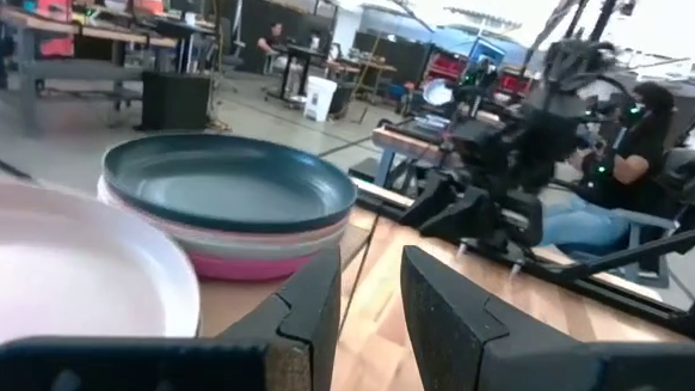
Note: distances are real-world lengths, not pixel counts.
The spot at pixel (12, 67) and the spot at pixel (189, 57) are 170 centimetres apart.
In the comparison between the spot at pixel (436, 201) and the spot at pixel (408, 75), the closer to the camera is the spot at pixel (436, 201).
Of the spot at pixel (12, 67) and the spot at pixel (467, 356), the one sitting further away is the spot at pixel (12, 67).
